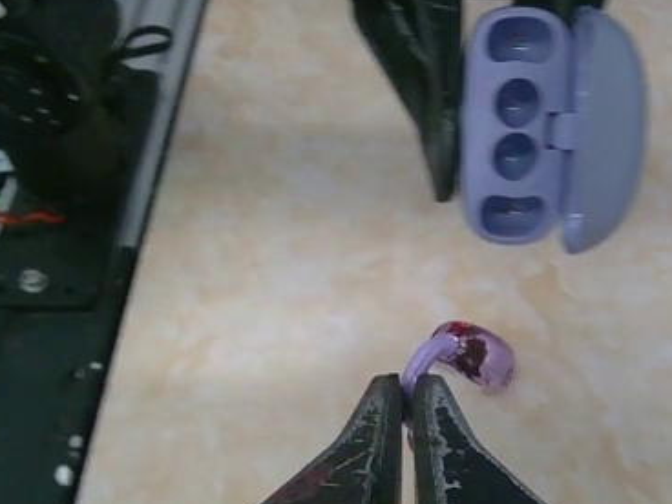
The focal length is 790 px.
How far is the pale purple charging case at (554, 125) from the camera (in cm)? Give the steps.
Physical size ≈ 5.4 cm
Edges: (554, 15), (554, 223)
Size in pixels = 223 − 15 = 208 px
Distance = focal length × physical size / size in pixels = 790 × 5.4 / 208 = 20.5 cm
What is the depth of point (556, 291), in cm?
46.9
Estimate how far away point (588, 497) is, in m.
0.40
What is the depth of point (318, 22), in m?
0.61
